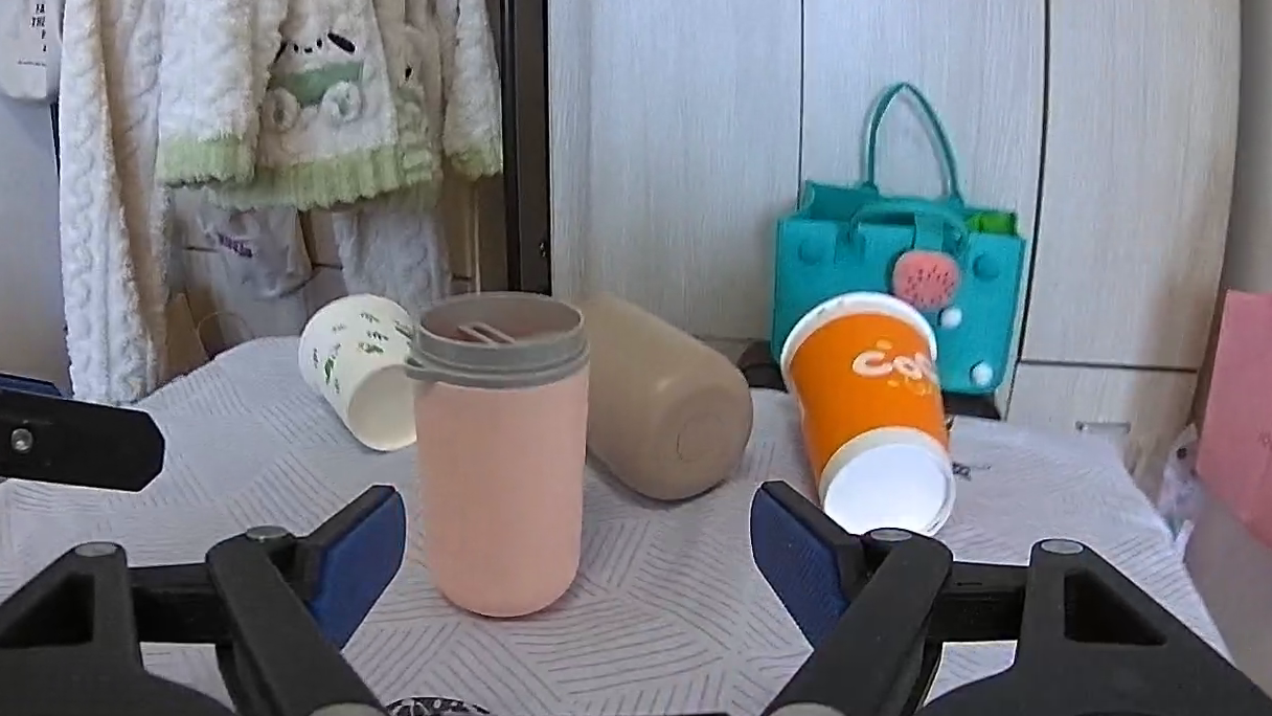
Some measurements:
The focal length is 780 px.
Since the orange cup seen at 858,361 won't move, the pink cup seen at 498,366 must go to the right in the image to meet it.
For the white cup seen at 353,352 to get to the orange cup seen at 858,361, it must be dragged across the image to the right.
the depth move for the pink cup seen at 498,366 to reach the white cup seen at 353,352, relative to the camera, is farther
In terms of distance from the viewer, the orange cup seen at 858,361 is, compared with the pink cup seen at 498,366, farther.
